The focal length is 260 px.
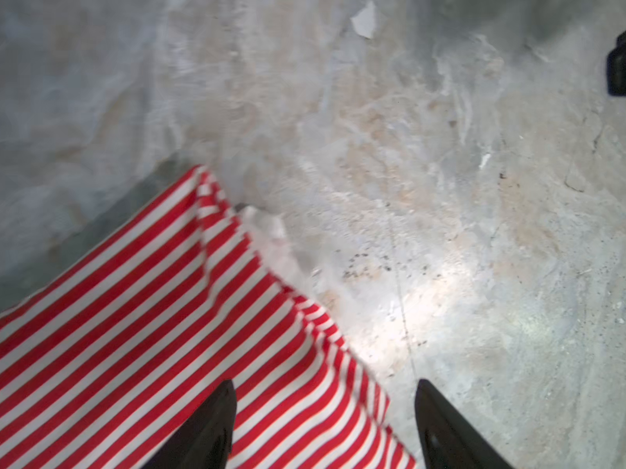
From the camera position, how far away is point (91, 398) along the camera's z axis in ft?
0.44

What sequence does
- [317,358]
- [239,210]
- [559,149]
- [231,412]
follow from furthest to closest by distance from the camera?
[559,149], [239,210], [317,358], [231,412]

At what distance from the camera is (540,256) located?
183 millimetres

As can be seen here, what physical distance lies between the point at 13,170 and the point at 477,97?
269 millimetres

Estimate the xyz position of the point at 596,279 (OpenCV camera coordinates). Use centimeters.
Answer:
(21.8, 3.2, 19.0)

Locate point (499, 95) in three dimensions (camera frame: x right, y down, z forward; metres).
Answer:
(0.127, -0.088, 0.174)

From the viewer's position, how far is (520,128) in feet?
0.58

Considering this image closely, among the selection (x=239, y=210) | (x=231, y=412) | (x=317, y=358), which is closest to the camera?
(x=231, y=412)

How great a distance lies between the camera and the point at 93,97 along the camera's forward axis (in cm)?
14.5

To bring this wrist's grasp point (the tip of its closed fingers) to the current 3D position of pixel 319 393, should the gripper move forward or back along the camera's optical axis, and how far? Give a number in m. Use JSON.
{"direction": "forward", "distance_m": 0.038}

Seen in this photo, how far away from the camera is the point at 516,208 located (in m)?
0.18

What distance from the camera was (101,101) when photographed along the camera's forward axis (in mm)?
145

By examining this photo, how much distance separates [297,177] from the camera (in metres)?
0.16

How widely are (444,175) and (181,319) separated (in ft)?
0.58

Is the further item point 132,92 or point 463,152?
point 463,152

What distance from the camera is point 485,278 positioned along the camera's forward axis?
0.18 m

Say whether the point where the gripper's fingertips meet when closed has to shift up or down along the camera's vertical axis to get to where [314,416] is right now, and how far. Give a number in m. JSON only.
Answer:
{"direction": "down", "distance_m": 0.033}

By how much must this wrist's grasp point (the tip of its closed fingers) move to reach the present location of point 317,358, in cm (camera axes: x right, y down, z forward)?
(-0.2, 0.6, 3.9)

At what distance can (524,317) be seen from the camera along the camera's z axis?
18.3cm

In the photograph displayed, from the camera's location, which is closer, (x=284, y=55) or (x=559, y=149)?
(x=284, y=55)

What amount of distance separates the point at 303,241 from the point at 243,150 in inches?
2.36

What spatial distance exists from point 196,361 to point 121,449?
0.05m

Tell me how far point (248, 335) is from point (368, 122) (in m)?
0.13

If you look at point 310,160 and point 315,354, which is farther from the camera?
point 310,160

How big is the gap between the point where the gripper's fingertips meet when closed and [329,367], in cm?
4.3

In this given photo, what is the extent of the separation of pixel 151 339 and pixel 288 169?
4.37 inches

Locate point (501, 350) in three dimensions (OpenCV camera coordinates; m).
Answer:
(0.136, 0.078, 0.182)
